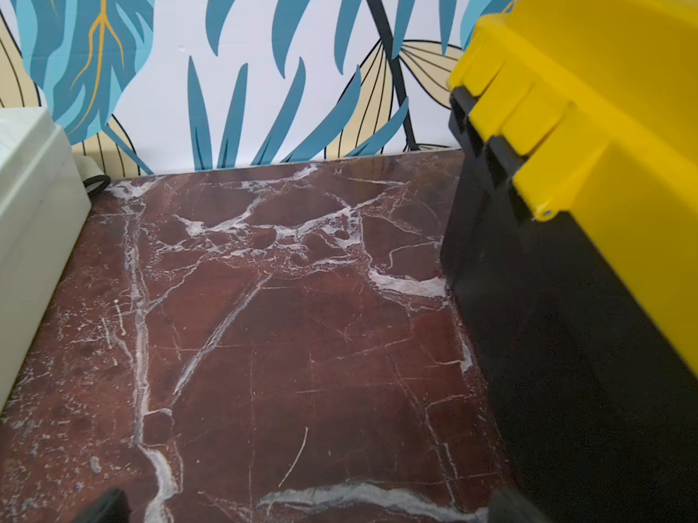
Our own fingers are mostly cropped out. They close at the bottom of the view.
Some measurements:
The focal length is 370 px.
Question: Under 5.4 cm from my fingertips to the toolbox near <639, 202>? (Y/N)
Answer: N.

